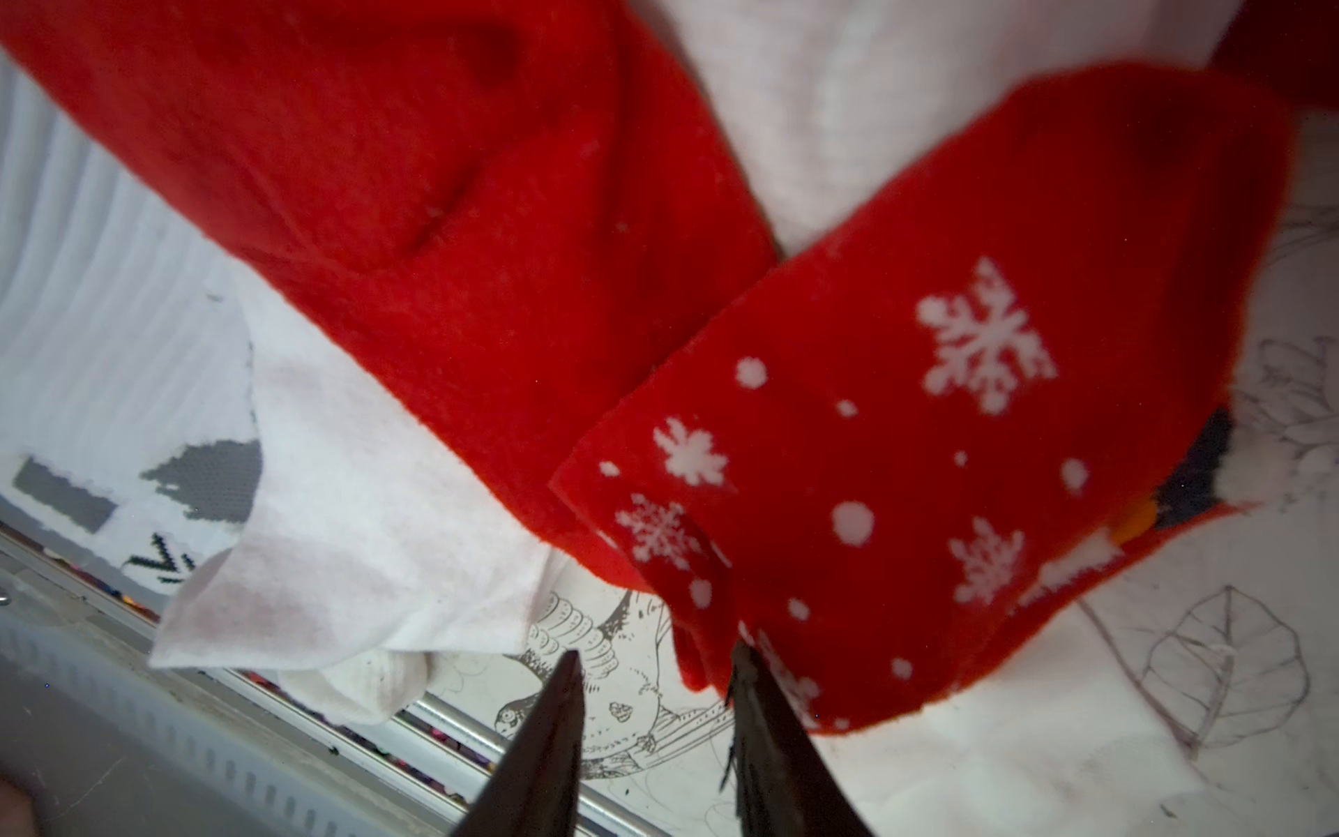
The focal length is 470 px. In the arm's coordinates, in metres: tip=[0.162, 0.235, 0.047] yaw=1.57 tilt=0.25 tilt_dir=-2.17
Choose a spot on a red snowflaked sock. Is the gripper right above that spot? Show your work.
Red snowflaked sock: at (867, 478)
Spot straight below the gripper: (671, 633)
Offset right in the image ≈ 0.034 m
Offset up in the image ≈ 0.045 m
Image right, in the arm's axes = (cos(yaw), sin(yaw)) = (cos(1.57), sin(1.57)) = (0.001, 1.000)
Image up, in the arm's axes = (-sin(yaw), cos(yaw)) = (-1.000, 0.001)
Move = offset right × image right + offset up × image up = 0.034 × (0.001, 1.000) + 0.045 × (-1.000, 0.001) = (-0.045, 0.034) m
Goal = tip + move = (0.162, 0.235) + (-0.045, 0.034) = (0.117, 0.269) m
Distance to move = √((-0.045)² + 0.034²) = 0.056 m
Lined up (within 0.02 m)? 0.056 ≥ 0.02, so no
